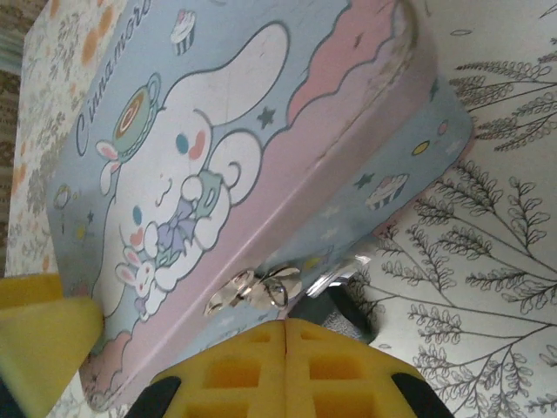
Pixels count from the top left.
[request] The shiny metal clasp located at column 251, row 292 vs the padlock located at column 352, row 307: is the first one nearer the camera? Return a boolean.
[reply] True
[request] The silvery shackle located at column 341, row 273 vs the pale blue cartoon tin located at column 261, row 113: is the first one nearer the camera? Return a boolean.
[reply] False
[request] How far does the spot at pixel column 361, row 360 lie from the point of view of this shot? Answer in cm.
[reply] 6.9cm
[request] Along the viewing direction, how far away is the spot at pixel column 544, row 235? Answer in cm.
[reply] 10.7cm
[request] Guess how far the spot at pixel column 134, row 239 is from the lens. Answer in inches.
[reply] 4.9in
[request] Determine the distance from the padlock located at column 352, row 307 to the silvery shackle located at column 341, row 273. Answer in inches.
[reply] 0.6in
